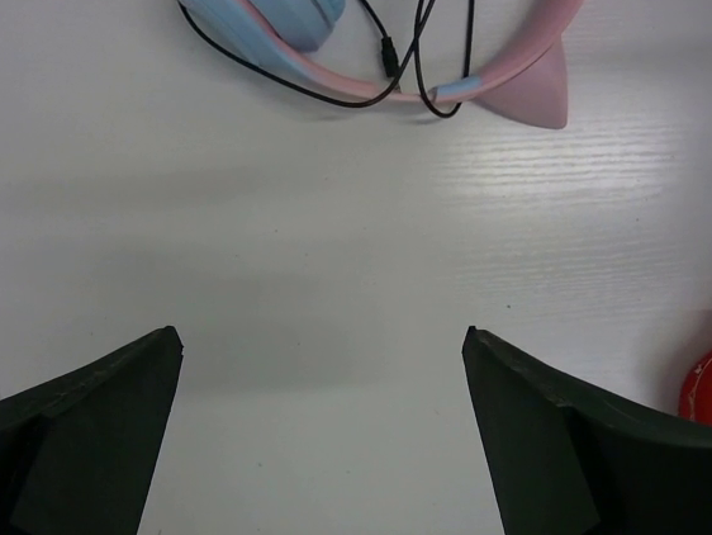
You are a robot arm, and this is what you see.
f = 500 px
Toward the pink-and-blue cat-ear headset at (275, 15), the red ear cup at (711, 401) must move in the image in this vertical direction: up.
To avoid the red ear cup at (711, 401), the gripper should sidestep left.
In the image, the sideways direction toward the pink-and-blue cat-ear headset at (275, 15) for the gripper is left.
